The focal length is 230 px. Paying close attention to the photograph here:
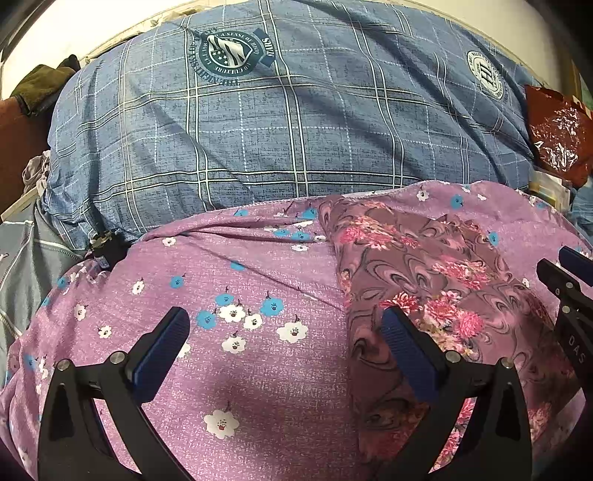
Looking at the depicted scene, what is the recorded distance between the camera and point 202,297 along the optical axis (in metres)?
0.225

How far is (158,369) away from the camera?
0.070m

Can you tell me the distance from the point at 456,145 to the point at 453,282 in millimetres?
296

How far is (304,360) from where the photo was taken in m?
0.159

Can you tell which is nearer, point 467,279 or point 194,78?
point 467,279

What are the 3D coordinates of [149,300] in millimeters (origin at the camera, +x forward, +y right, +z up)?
(221, -153, -66)

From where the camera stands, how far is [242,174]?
0.315m

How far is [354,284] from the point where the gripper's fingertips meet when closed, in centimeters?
6.6

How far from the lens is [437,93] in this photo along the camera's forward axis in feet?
0.856

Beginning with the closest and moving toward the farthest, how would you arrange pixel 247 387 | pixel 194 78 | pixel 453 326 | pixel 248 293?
pixel 453 326, pixel 247 387, pixel 248 293, pixel 194 78

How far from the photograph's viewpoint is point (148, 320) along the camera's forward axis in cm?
19.6

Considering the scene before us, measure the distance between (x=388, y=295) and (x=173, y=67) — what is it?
43.9cm

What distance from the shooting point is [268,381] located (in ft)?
0.481

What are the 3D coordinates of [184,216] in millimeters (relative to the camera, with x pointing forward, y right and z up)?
(334, -157, 41)

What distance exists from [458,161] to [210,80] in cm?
43.6

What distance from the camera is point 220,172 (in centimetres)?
31.6

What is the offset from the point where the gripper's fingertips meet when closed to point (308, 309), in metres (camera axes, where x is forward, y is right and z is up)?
(0.070, 0.022, -0.026)

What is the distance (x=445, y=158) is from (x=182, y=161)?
16.79 inches

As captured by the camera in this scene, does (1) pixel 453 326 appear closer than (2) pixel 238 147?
Yes

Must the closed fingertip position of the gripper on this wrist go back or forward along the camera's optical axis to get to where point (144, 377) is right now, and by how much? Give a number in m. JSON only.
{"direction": "back", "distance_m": 0.071}

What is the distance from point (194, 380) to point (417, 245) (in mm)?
223

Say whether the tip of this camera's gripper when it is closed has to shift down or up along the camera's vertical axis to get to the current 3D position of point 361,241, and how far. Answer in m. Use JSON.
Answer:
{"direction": "up", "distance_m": 0.036}

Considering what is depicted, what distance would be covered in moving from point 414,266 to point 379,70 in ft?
1.022

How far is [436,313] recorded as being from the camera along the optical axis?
0.120 metres

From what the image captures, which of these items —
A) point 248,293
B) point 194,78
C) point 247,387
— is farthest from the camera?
point 194,78

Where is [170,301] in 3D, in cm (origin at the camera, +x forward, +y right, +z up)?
(21.9, -12.3, -6.4)

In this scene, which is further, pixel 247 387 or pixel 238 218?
pixel 238 218
